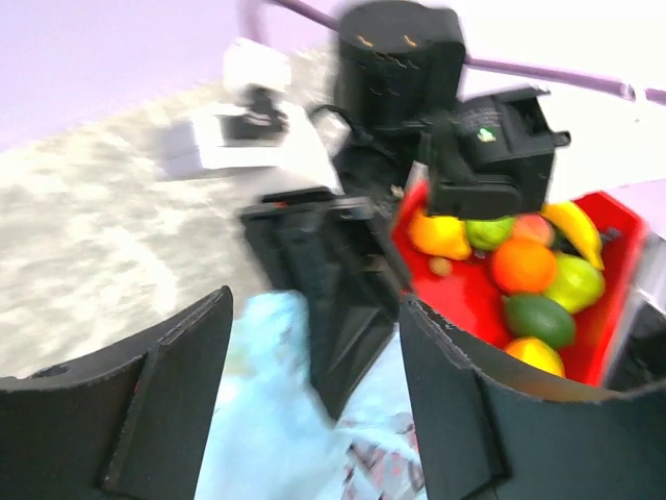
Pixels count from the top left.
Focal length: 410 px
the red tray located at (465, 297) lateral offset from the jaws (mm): 181 to the right
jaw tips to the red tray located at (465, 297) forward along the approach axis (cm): 21.9
